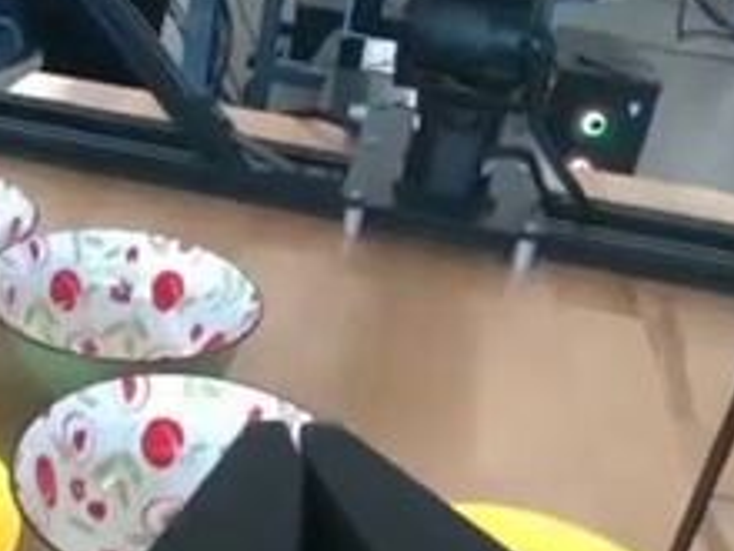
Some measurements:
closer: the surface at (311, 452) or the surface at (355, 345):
The surface at (311, 452)
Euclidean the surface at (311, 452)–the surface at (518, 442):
46.9 centimetres
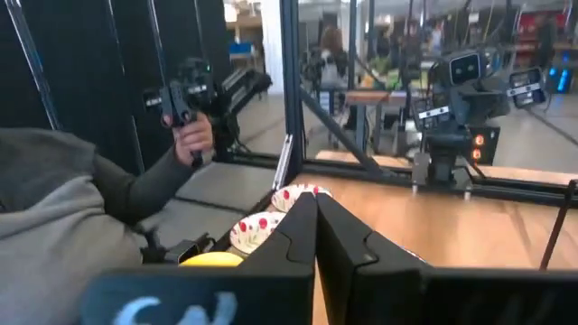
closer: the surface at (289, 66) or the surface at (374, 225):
The surface at (374, 225)
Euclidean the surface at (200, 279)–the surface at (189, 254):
58.3 centimetres
